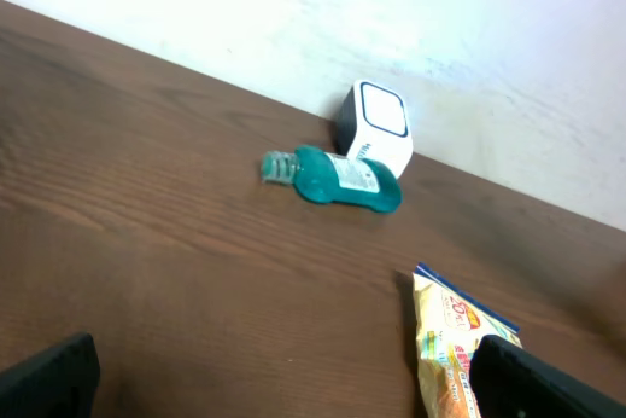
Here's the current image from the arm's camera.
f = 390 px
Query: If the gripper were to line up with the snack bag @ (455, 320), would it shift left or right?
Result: right
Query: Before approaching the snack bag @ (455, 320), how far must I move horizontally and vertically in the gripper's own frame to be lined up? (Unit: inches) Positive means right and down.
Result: [5.6, 5.7]
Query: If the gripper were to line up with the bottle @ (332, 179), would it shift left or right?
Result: right
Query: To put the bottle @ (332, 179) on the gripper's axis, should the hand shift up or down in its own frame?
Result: down
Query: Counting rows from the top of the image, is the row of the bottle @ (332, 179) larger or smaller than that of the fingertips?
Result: smaller
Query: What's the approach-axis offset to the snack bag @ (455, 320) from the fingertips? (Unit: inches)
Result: 7.1
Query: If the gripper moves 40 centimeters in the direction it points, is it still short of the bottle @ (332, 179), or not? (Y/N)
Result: N
